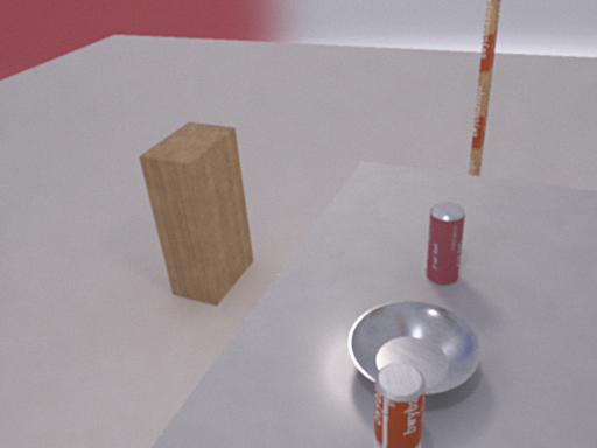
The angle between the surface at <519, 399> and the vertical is 90°.
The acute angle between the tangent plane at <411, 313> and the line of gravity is 44°.
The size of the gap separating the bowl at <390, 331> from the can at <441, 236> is 0.097 m.
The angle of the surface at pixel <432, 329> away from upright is 52°.
